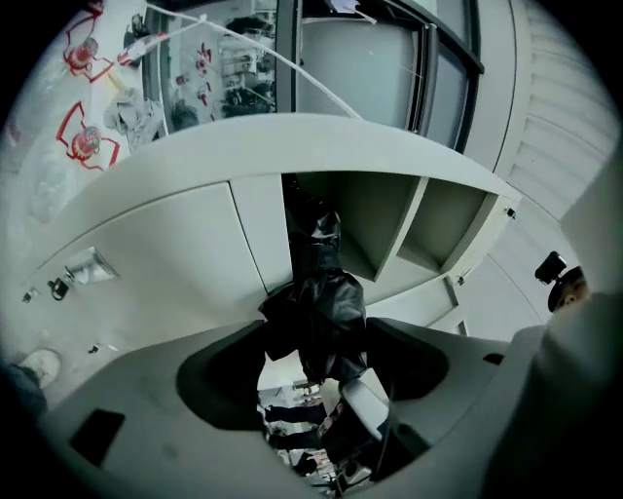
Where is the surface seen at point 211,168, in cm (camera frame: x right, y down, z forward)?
(-5.4, -4.3, 6.4)

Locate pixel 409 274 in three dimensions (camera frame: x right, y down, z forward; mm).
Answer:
(253, 67, 342)

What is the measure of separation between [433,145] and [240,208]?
0.150 m

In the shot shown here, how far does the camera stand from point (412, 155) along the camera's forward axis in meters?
0.085

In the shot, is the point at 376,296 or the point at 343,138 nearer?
the point at 343,138

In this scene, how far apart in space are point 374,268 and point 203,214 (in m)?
0.306

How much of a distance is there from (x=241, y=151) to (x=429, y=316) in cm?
44.6

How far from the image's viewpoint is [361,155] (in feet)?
0.261

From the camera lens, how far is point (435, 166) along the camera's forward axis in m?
0.094

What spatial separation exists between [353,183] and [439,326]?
0.414 meters

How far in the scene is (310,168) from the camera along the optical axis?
7.9cm

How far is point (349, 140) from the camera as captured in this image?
7.2 cm

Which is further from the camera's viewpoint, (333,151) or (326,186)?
(326,186)

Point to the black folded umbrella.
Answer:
(317, 307)

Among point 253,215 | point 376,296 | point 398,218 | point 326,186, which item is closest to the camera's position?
point 253,215

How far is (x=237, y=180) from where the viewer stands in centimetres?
7.3

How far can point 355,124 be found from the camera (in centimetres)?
6.6

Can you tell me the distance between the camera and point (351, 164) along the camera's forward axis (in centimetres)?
8.2
